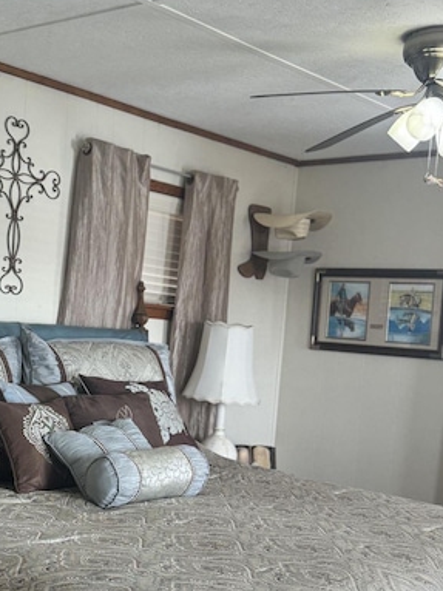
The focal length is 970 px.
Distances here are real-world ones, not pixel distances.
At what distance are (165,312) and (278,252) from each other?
36.3 inches

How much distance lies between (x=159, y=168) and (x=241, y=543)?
271cm

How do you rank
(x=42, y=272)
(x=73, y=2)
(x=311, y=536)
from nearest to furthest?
(x=311, y=536) < (x=73, y=2) < (x=42, y=272)

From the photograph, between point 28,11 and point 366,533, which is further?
point 28,11

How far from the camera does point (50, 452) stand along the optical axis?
10.4 ft

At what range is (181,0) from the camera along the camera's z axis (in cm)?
318

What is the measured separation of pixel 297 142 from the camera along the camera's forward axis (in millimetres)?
5288

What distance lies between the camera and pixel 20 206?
4276 mm

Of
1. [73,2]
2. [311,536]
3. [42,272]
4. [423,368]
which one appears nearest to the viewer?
[311,536]

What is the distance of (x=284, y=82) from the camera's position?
410cm

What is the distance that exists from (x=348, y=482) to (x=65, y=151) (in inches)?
96.3

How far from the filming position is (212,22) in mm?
3378

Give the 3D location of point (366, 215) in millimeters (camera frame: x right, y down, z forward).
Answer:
(815, -443, 5530)

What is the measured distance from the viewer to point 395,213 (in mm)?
5407

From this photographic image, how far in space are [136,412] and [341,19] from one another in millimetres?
1542

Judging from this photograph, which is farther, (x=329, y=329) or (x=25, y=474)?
(x=329, y=329)

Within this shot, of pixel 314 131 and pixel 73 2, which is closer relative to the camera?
pixel 73 2

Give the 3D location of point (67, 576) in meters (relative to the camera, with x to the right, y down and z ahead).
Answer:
(-0.36, 0.65, 2.18)

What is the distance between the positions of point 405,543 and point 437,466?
241 centimetres

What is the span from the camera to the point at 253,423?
18.8 feet

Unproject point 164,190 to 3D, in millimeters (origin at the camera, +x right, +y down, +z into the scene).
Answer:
(-293, -528, 5010)

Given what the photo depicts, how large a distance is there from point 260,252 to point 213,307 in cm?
54

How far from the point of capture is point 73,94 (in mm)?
4479
